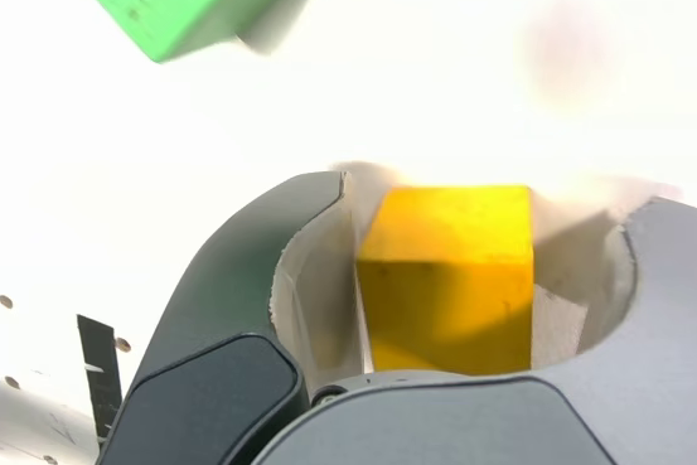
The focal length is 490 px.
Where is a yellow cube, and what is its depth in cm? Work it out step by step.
Position in the image: (445, 260)
Endpoints: (359, 280), (532, 280)
Span in pixels = 532 − 359 = 173 px
True span ≈ 3.8 cm
Depth = focal length × true span ÷ span in pixels = 490 × 3.8 ÷ 173 = 10.8 cm
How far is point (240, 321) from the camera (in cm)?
7.7
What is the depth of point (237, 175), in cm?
16.4
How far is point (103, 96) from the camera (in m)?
0.162
